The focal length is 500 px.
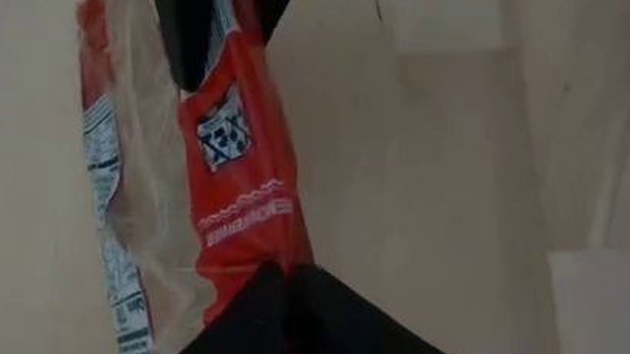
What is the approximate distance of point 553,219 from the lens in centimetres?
19.5

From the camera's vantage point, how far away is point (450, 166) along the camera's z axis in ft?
0.649

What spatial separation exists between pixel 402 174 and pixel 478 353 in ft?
0.226

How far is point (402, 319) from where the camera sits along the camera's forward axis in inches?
7.21

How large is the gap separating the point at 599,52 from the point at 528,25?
2.9cm

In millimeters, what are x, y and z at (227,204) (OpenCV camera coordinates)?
(-20, 6, 114)

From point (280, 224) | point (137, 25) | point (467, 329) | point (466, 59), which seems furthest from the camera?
point (466, 59)

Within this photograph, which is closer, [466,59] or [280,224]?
[280,224]

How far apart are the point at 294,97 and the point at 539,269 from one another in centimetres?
11.1

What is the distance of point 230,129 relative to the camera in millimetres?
116

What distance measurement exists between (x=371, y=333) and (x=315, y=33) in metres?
0.158

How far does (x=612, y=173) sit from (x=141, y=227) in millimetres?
171

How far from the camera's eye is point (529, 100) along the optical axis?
20.6 cm

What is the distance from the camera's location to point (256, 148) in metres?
0.111

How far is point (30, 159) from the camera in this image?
0.189 metres

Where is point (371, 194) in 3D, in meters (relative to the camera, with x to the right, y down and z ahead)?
(0.020, 0.007, 0.193)

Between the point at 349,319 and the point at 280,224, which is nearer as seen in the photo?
the point at 349,319

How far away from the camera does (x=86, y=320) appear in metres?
0.175

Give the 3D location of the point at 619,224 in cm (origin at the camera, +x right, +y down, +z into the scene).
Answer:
(11.0, 1.8, 19.6)

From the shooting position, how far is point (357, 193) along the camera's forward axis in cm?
19.3

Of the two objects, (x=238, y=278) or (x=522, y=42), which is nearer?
(x=238, y=278)

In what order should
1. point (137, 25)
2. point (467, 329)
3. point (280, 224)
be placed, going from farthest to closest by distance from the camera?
1. point (467, 329)
2. point (137, 25)
3. point (280, 224)

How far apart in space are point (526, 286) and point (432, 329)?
38mm
